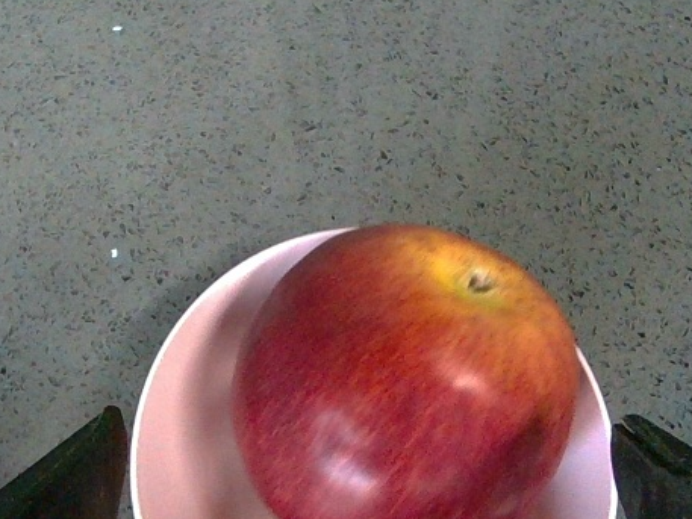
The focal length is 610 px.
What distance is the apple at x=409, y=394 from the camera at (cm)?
11.1 cm
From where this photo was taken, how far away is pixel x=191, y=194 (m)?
0.230 m
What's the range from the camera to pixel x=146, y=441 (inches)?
5.7 in
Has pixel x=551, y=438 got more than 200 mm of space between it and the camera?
No
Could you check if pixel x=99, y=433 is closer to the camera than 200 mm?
Yes
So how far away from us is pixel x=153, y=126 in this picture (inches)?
9.6 in
